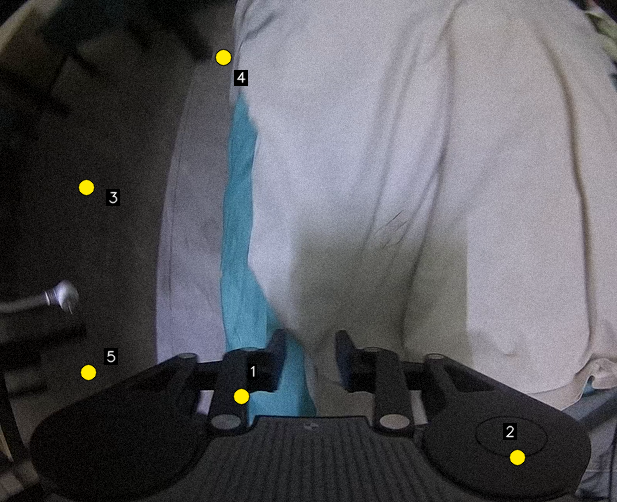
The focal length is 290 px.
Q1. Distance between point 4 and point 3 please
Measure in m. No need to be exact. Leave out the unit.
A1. 0.70

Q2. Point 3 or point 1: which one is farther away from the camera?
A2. point 3

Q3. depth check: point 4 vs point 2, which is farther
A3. point 4

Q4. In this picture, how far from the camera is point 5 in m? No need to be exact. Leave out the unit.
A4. 0.81

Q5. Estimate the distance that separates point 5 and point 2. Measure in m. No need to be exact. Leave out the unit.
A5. 1.25

